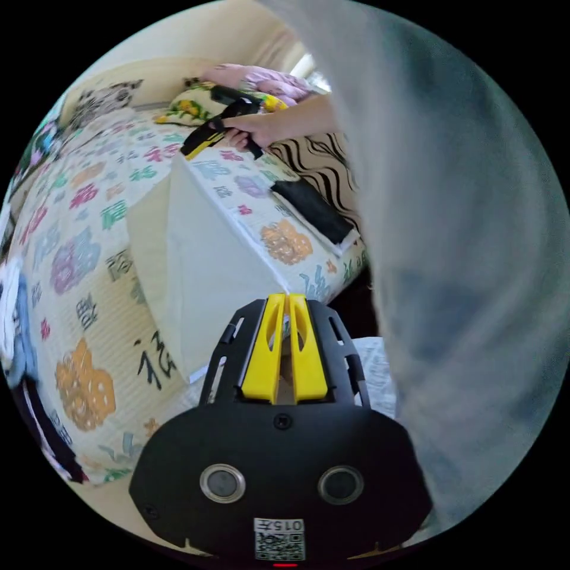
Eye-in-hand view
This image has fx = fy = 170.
What is the distance between the camera and the surface at (145, 227)? Use cm.
Answer: 29.6 cm
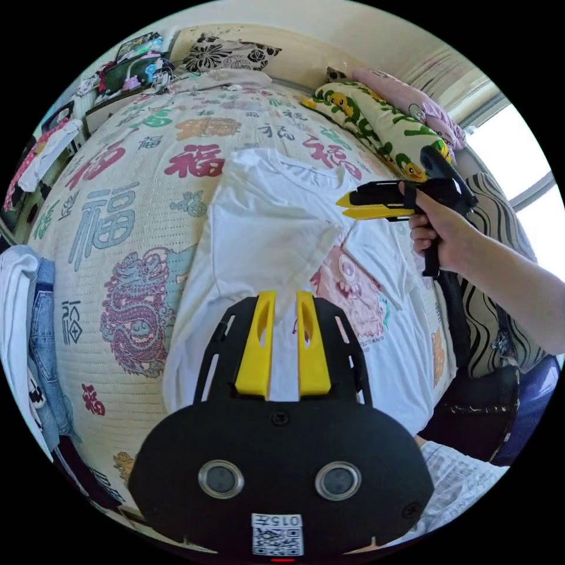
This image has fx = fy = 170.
What is the distance between the camera and the surface at (388, 163)? Use cm.
Answer: 57.4 cm
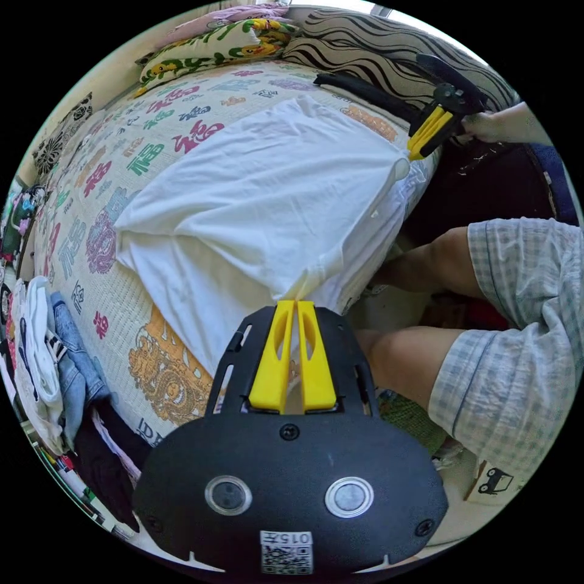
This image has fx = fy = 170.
What is the distance between the camera and the surface at (258, 152)? Use cm.
Answer: 20.4 cm
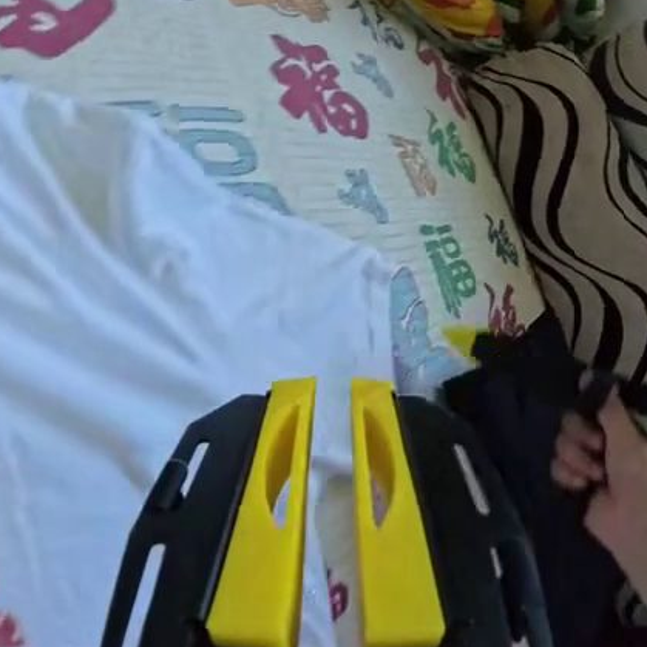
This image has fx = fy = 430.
What is the distance between the camera and the surface at (374, 64)? Use cm.
Answer: 45.3 cm
